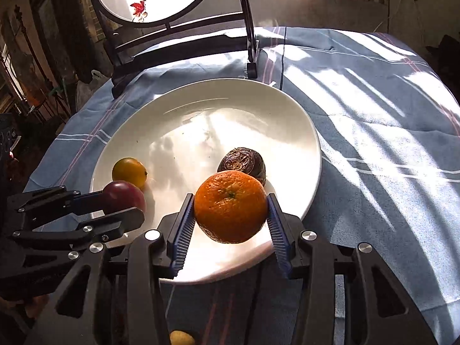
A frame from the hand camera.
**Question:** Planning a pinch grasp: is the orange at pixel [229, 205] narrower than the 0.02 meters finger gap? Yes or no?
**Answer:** No.

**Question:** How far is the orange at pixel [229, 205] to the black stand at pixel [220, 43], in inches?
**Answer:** Around 14.5 inches, point to point.

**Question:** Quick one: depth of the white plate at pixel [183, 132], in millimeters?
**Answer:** It's roughly 253 millimeters from the lens.

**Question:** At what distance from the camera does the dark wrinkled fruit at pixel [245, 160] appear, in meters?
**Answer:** Maybe 0.171 meters.

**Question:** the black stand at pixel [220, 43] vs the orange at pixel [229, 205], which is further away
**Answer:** My answer is the black stand.

